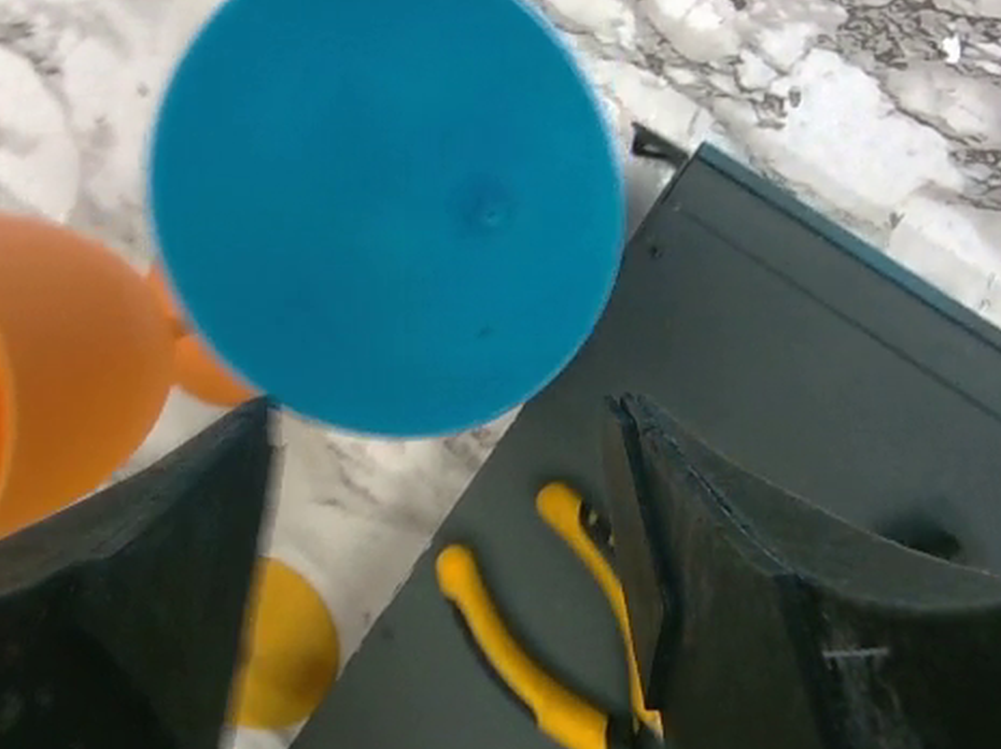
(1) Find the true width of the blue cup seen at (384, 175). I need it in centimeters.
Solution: 8.4 centimeters
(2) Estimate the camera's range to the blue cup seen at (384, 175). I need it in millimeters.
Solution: 182 millimeters
